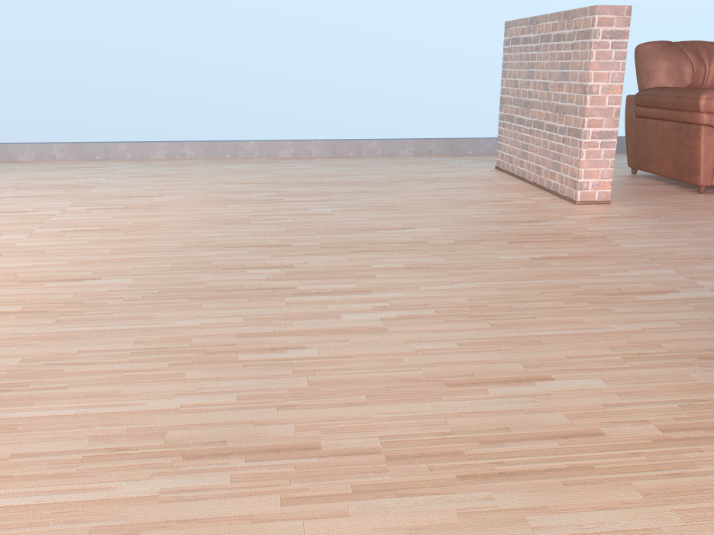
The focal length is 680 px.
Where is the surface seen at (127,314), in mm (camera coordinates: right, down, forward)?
(-726, 147, 2131)

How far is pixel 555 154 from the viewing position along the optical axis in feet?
13.5

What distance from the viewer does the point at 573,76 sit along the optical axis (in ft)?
12.6

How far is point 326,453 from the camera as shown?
1.37 m

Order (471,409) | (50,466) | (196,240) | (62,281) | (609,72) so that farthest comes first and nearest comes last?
1. (609,72)
2. (196,240)
3. (62,281)
4. (471,409)
5. (50,466)

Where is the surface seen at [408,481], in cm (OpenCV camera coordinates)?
(10, 41, 128)

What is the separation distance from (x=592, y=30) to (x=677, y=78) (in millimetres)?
1355

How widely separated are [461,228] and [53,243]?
6.12ft

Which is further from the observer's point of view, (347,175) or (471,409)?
(347,175)

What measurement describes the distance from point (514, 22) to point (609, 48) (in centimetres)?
123

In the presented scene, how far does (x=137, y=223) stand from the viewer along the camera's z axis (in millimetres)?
3337

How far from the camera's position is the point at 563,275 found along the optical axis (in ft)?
8.37

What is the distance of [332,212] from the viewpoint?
11.9 feet

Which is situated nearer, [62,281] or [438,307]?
[438,307]

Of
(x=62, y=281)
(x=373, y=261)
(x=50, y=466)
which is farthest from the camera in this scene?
(x=373, y=261)

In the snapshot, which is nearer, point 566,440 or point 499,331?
point 566,440

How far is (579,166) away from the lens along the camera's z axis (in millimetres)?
3789

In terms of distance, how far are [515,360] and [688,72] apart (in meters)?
3.67

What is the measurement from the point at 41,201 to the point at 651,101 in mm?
3861

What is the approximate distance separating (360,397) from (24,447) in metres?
0.73

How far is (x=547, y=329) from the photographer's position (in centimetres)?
203

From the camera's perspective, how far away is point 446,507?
1209 mm

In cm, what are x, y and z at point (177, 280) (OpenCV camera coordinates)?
(-66, 5, 247)
